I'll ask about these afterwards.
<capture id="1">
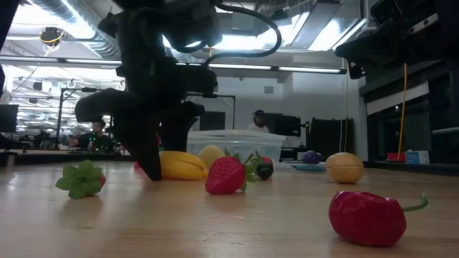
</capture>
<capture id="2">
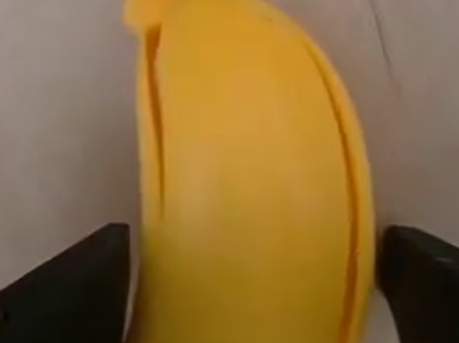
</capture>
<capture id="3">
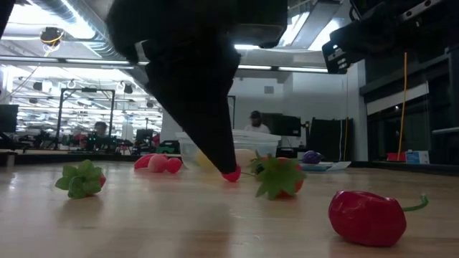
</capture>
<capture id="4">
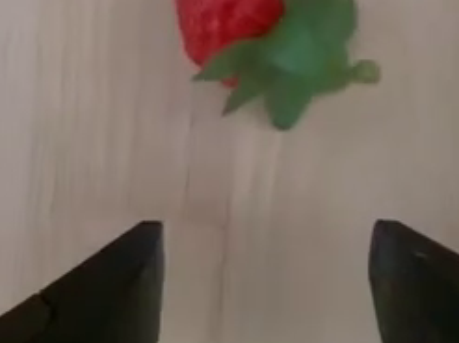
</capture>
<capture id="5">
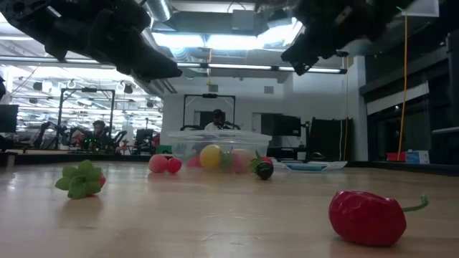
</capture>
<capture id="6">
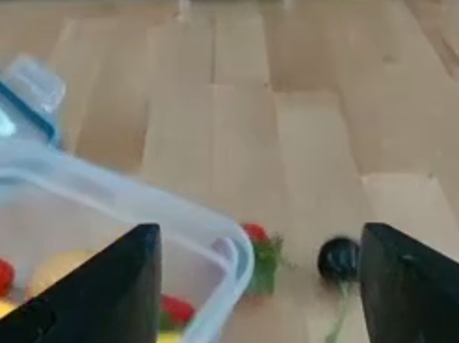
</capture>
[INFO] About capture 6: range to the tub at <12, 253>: 13 inches
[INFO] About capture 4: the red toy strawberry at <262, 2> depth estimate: 4 inches
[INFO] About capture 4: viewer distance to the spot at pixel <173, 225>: 5 inches
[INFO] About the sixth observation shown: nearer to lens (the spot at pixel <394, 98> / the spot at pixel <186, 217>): The spot at pixel <186, 217>
